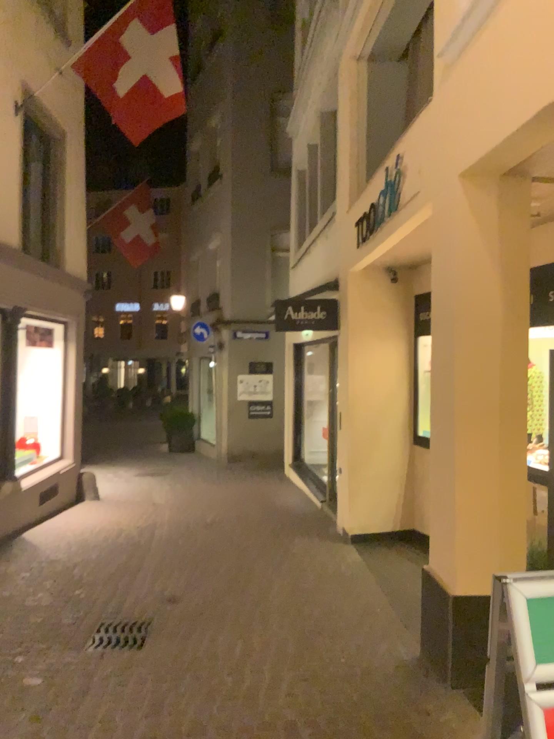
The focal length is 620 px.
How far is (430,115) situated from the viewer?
3734 millimetres

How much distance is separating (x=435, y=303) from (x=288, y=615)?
2459mm

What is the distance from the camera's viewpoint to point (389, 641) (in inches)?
152

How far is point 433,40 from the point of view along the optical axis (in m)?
3.69

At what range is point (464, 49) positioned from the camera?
3.14 metres

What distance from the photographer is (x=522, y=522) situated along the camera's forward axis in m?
3.33

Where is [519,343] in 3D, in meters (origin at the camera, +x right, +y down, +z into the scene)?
(1.28, -0.09, 3.26)

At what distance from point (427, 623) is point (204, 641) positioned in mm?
1394

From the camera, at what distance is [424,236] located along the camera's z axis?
405 cm

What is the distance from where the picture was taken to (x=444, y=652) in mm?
3406

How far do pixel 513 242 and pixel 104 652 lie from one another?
133 inches

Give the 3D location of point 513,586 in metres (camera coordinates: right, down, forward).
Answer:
(0.46, 0.44, 1.21)

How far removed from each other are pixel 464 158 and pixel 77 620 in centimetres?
388

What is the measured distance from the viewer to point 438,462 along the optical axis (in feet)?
11.2

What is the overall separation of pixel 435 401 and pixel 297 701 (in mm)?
1687

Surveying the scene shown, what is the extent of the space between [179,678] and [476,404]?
2.21 meters

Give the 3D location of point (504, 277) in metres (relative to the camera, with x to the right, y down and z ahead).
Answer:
(1.21, -0.44, 3.26)

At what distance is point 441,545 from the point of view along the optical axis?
135 inches
